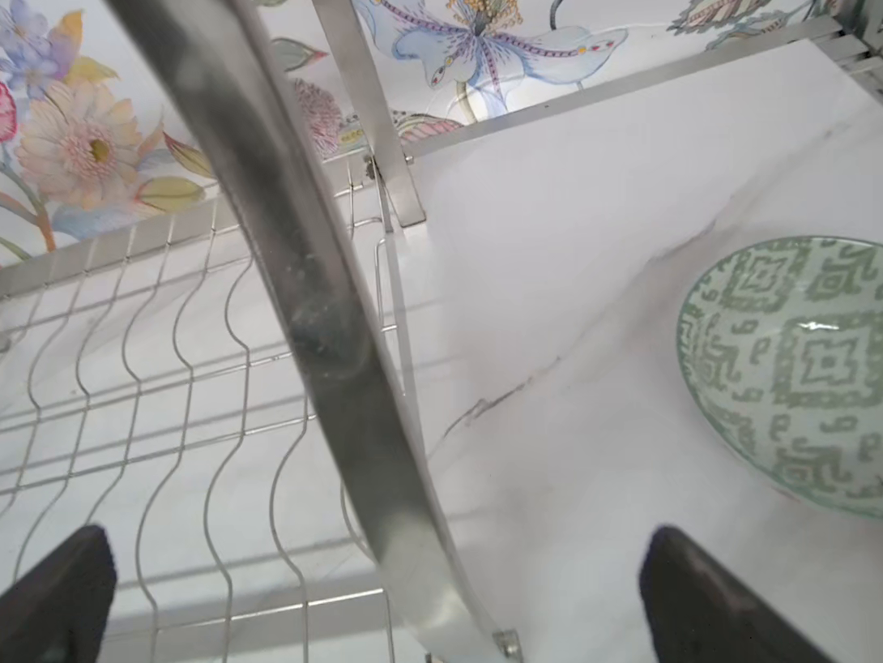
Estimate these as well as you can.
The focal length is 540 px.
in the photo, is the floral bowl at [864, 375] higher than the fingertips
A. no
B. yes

B.

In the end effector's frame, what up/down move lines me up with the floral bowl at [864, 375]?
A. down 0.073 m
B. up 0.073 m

A.

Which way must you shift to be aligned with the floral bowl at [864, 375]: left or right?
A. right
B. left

A.

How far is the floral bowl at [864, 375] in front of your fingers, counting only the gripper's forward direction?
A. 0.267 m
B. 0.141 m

B.

